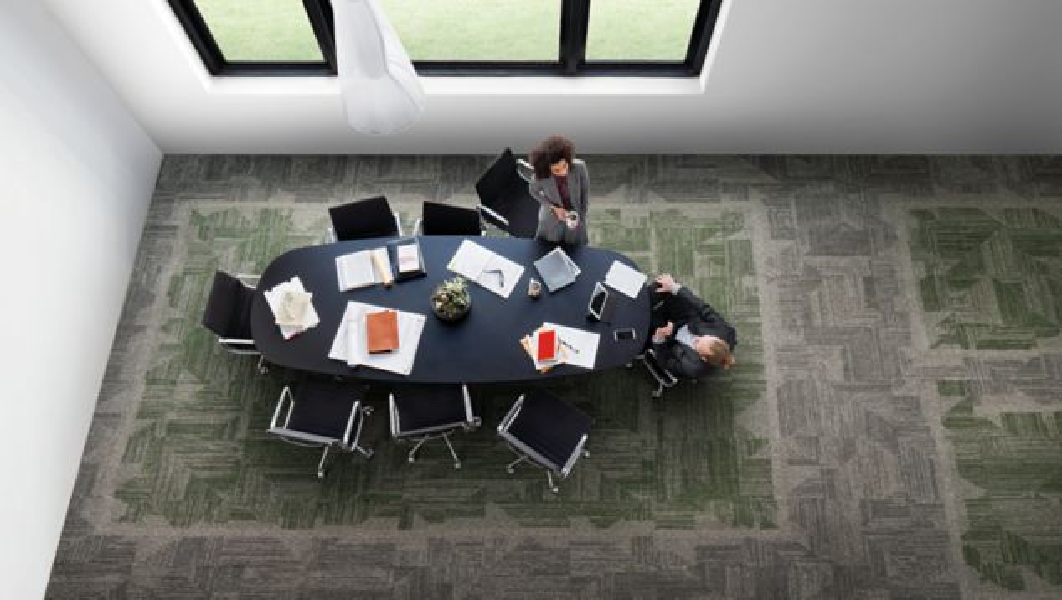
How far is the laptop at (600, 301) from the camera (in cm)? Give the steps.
Opposite edges: (604, 284), (591, 320)
True size ≈ 23.0 cm
Size in pixels = sqrt((604 - 591)^2 + (320 - 284)^2) = 38 px
Focal length ≈ 800 px
Depth = focal length * true size / size in pixels = 800 * 23.0 / 38 = 484.2 cm
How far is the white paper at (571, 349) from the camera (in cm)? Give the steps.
Opposite edges: (541, 327), (600, 339)
True size ≈ 34.6 cm
Size in pixels = sqrt((600 - 541)^2 + (339 - 327)^2) = 60 px
Depth = focal length * true size / size in pixels = 800 * 34.6 / 60 = 461.3 cm
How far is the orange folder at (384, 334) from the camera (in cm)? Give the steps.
Opposite edges: (382, 310), (382, 353)
True size ≈ 25.4 cm
Size in pixels = 353 - 310 = 43 px
Depth = focal length * true size / size in pixels = 800 * 25.4 / 43 = 472.6 cm
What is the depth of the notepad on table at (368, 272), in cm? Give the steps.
Opposite edges: (336, 273), (391, 265)
True size ≈ 34.0 cm
Size in pixels = sqrt((391 - 336)^2 + (273 - 265)^2) = 56 px
Depth = focal length * true size / size in pixels = 800 * 34.0 / 56 = 485.7 cm
